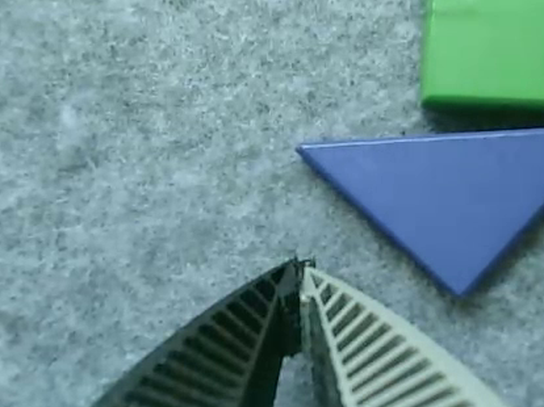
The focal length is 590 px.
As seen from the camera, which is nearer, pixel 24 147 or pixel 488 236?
pixel 488 236

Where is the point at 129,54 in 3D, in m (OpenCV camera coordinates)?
(-0.032, -0.033, 0.136)

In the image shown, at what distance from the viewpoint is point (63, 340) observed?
136 mm

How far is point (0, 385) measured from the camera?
13.9 cm

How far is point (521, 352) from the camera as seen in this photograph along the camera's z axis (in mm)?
119

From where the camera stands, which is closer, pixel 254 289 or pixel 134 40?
pixel 254 289

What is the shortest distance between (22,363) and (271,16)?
9.4 cm

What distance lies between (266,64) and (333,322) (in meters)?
0.059

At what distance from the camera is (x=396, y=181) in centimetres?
11.6

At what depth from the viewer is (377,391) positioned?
0.087m

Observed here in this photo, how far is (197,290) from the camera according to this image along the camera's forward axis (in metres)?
0.132

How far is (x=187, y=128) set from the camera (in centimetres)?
13.3

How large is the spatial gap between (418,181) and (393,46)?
0.032 metres

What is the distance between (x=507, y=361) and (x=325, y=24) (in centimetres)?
8.1

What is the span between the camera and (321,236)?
128 mm

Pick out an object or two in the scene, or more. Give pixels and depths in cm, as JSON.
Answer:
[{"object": "carpet", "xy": [108, 66], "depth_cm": 13.6}, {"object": "blue triangle", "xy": [463, 197], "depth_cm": 11.3}]

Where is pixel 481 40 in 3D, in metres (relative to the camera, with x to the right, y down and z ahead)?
(0.041, -0.032, 0.113)
